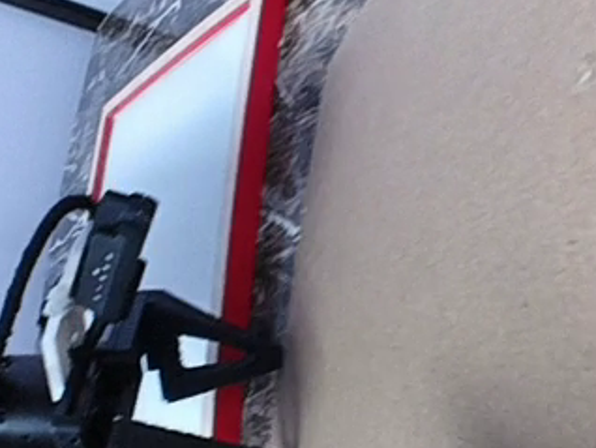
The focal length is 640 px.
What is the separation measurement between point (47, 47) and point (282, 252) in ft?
2.423

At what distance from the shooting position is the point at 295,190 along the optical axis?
38.1cm

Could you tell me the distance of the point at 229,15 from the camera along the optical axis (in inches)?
19.02

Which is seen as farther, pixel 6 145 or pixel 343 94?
pixel 6 145

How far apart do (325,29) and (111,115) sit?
37.6 centimetres

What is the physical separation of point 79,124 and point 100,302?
676mm

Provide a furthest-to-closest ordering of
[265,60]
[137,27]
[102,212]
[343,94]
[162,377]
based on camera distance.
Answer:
[137,27] → [265,60] → [162,377] → [343,94] → [102,212]

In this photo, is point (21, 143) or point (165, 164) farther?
point (21, 143)

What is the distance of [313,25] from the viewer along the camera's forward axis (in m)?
0.407

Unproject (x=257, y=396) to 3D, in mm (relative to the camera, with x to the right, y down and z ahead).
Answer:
(-25, 102, 372)

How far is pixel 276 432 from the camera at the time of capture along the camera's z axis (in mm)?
333

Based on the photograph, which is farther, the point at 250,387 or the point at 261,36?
the point at 261,36

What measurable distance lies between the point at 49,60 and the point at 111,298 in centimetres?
79.0

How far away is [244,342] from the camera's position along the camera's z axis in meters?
0.347

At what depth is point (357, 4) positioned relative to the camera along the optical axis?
373 mm

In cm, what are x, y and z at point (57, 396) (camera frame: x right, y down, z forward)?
(-11.1, 7.7, 27.3)

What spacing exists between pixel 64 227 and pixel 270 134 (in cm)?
50.7

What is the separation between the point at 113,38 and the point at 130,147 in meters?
0.275

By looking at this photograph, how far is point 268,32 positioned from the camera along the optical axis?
1.428 ft

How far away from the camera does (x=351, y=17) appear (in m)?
0.375

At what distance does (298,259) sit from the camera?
1.159 feet

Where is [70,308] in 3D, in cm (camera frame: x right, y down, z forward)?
(-10.2, 3.7, 27.4)

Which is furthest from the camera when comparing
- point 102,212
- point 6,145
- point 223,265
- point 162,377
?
point 6,145
